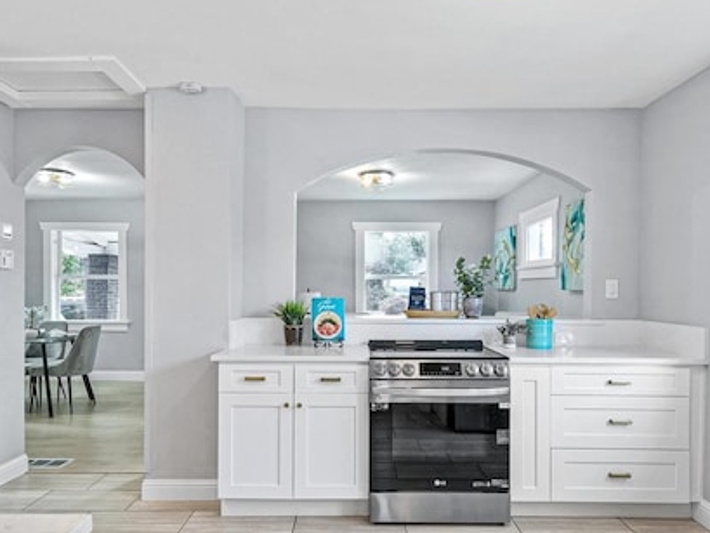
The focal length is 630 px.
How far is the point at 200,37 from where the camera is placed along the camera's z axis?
9.81ft

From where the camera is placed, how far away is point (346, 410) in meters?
3.30

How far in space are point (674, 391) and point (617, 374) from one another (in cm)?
31

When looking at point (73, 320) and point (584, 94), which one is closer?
point (584, 94)

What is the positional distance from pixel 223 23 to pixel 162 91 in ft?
3.38

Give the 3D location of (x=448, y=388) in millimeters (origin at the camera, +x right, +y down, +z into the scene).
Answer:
(488, 634, 3229)

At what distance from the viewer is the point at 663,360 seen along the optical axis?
128 inches

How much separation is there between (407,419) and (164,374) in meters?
1.45

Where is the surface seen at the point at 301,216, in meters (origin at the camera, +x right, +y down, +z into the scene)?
(-0.72, -0.66, 8.38)

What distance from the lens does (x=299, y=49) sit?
310cm

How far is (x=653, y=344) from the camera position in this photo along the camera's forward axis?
147 inches

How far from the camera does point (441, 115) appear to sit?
406 centimetres

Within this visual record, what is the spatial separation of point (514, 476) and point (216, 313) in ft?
6.23

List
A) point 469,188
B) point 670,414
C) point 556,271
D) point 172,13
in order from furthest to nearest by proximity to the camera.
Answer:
point 469,188, point 556,271, point 670,414, point 172,13

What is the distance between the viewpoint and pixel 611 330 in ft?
12.9

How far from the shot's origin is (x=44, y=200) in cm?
852

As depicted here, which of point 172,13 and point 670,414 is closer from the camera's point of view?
point 172,13

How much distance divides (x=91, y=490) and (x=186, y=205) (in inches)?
71.7

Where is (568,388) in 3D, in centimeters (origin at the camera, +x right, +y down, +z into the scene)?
(113, 65, 329)

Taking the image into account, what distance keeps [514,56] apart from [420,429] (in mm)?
1946

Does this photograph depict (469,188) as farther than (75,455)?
Yes

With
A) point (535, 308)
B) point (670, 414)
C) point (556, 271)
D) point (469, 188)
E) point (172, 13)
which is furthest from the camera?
point (469, 188)

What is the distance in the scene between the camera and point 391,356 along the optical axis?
10.8 feet
